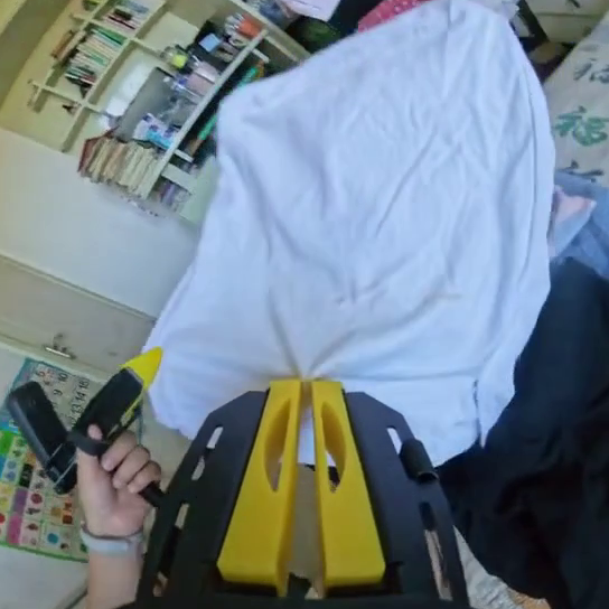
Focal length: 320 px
Give the 3D distance separating the spot at (259, 523) and the spot at (562, 432). No need to be exact. Spell it out. Answer: One hundred seventy-nine millimetres.
Give the 3D distance separating the spot at (35, 278) and the spot at (577, 405). No need to be exact. Spell it out. Answer: Two thousand three hundred eighty-four millimetres.
Give the 3D distance separating the spot at (394, 540) and the spot at (134, 245). No need to be exact. Spell it out. Answer: Two thousand two hundred three millimetres.
Is the spot at (259, 523) less than 90 millimetres out from the lens? Answer: Yep.
